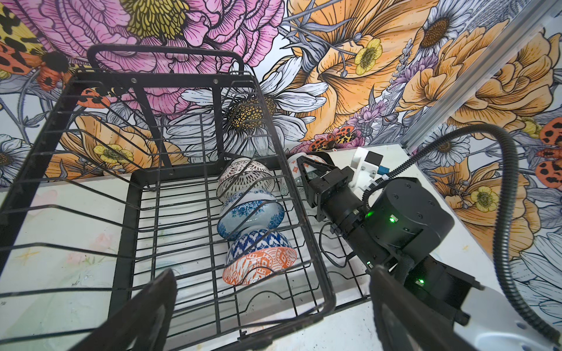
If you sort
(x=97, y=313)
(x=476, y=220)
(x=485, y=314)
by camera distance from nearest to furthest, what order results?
1. (x=485, y=314)
2. (x=97, y=313)
3. (x=476, y=220)

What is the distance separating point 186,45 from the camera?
291 mm

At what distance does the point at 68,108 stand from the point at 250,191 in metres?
0.227

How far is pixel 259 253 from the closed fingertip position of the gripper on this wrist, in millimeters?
184

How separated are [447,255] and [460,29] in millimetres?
459

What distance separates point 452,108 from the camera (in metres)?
0.566

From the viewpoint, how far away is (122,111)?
33.9 centimetres

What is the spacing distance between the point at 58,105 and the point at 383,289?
0.949 feet

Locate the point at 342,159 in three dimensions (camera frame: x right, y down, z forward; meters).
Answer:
(0.199, -0.027, 0.572)

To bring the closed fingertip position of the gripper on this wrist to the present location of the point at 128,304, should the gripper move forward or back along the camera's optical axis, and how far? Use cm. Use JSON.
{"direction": "back", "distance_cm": 2.5}

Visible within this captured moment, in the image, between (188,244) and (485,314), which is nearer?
(485,314)

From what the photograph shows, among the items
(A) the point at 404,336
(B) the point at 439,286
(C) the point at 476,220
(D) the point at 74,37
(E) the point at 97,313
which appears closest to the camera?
(A) the point at 404,336

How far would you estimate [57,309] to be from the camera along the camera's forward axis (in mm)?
287

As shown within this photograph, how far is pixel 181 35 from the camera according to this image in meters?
0.280

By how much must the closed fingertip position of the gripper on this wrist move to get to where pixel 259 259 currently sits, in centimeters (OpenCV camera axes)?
(-1.9, 6.7, 18.3)

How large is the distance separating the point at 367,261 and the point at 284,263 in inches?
4.74

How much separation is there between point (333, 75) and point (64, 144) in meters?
0.520

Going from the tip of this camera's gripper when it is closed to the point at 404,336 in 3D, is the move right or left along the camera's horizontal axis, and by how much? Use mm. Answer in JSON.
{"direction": "right", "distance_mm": 54}

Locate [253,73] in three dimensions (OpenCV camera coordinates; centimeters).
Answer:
(-3.6, -15.9, 35.2)

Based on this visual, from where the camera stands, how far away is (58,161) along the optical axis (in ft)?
1.238

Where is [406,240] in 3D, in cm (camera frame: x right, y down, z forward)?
(14.3, 7.2, 21.2)

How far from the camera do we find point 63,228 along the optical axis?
0.346 m

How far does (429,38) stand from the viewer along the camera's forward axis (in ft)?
1.315

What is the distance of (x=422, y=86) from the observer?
511mm

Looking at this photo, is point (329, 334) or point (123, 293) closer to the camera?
point (123, 293)

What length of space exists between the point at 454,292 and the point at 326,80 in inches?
14.27

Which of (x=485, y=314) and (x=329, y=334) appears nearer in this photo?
(x=485, y=314)
